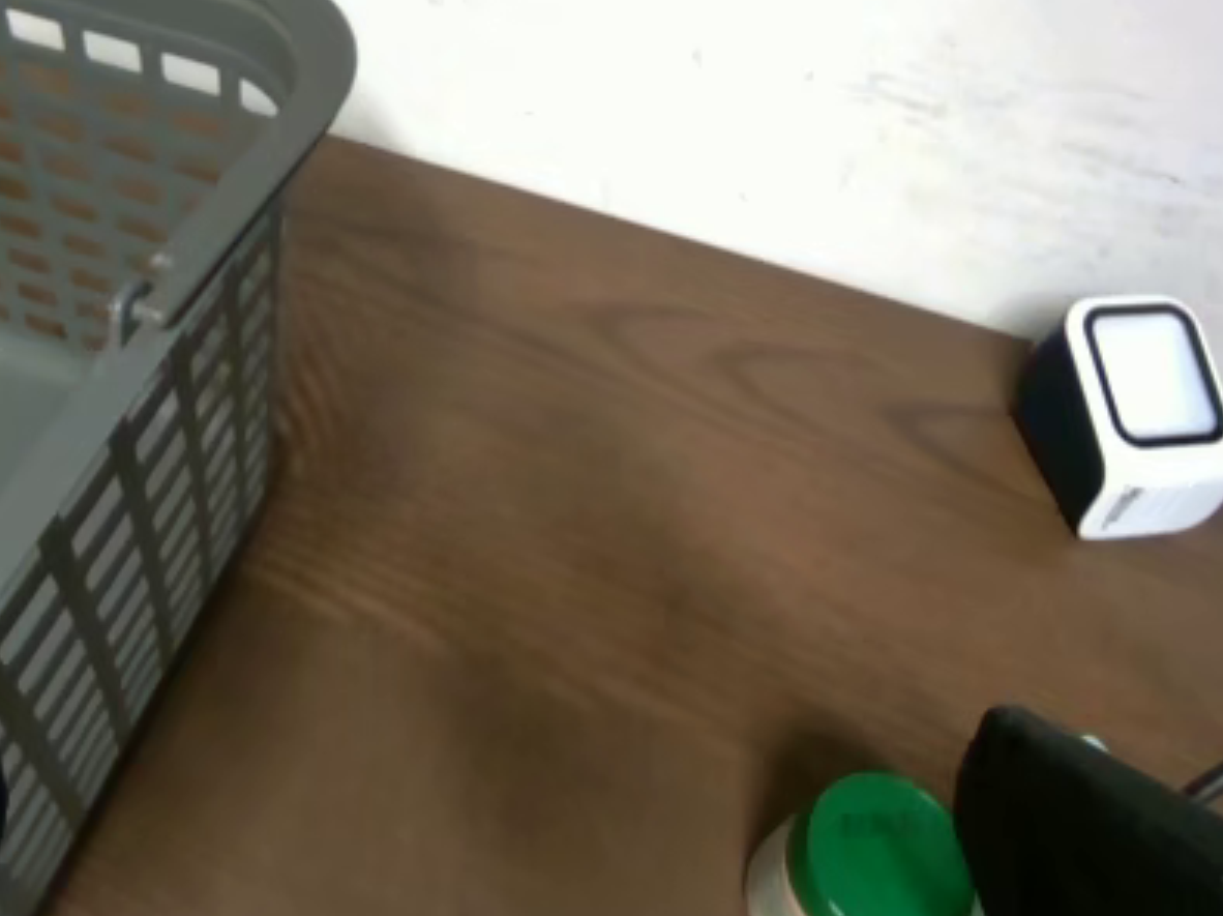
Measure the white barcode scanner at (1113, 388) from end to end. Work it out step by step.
Physical span ≈ 14.0 cm
Edge pixels: (1082, 303), (1167, 533)
Span in pixels = √((1167 − 1082)² + (533 − 303)²) = 245 px
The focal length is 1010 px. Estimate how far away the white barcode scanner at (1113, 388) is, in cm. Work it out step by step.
Distance = focal length × physical span / span in pixels = 1010 × 14.0 / 245 = 57.7 cm
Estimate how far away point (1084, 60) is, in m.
0.533
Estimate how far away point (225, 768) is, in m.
0.463
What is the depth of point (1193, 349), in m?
0.565
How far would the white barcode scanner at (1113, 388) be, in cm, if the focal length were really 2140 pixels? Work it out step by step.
Distance = focal length × physical span / span in pixels = 2140 × 14.0 / 245 = 122.3 cm
